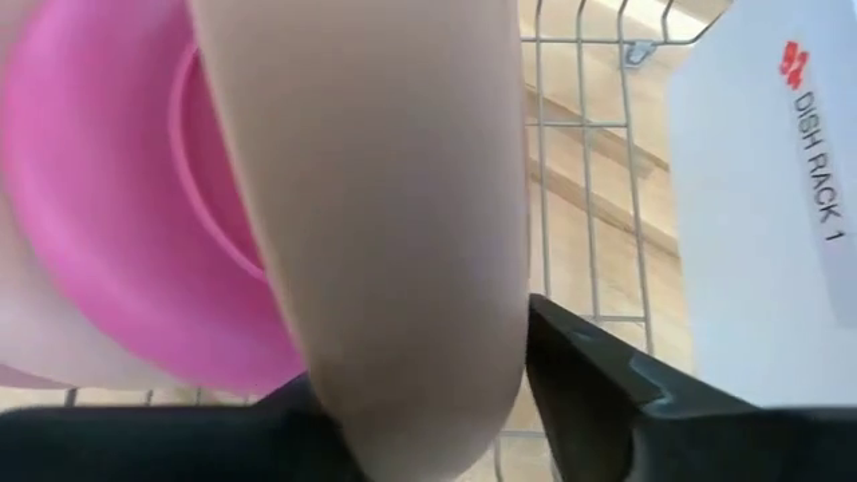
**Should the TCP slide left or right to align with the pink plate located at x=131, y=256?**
left

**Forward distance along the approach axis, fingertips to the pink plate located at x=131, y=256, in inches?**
0.6

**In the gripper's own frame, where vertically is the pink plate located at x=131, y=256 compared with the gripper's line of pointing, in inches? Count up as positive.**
0.4

